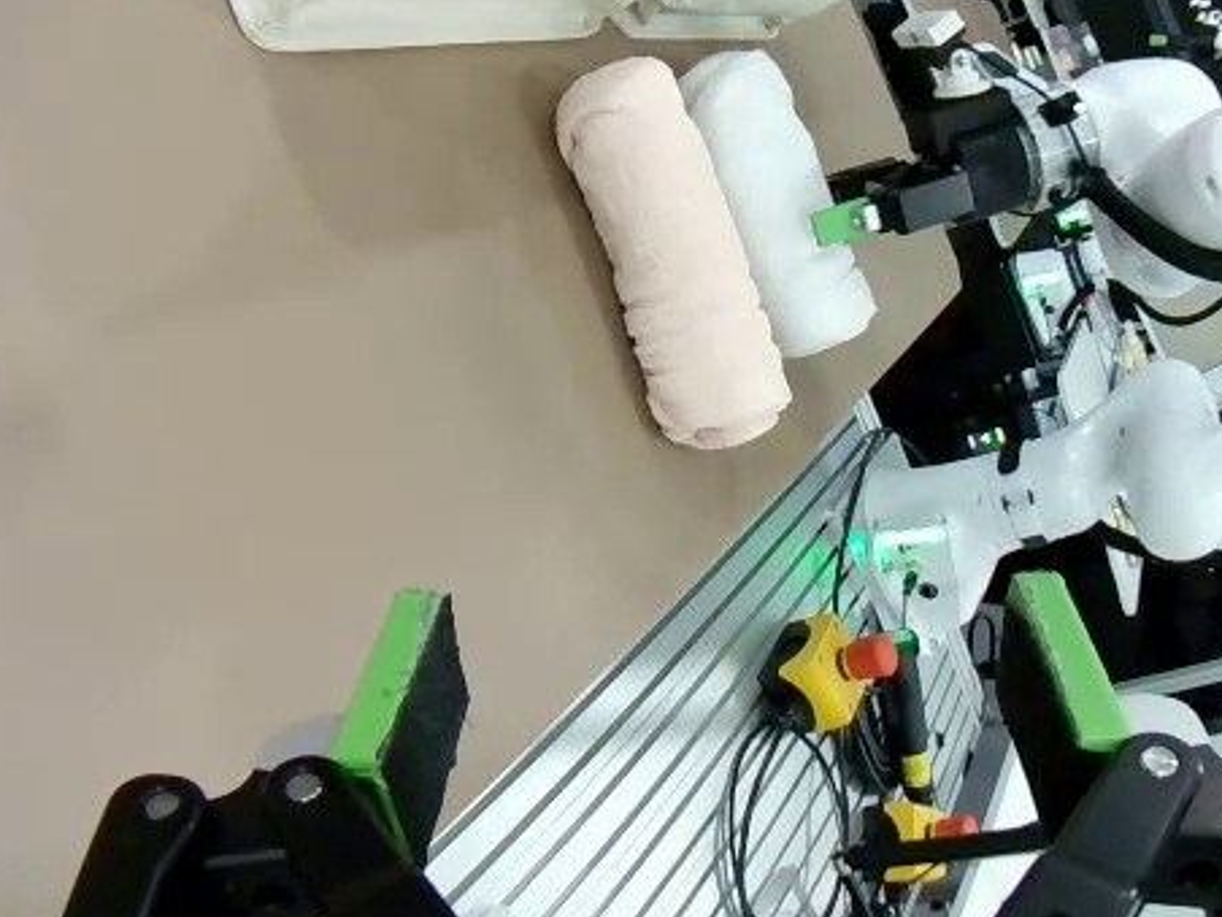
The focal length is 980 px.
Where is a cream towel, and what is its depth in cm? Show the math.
Location: (639, 158)
Edges: (606, 69), (736, 444)
Apparent size = sqrt((736 - 606)^2 + (444 - 69)^2) = 397 px
Physical size: about 21.3 cm
Depth = focal length * physical size / apparent size = 980 * 21.3 / 397 = 52.6 cm
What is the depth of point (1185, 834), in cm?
8.4
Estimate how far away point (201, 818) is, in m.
0.086
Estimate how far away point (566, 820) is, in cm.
57.4
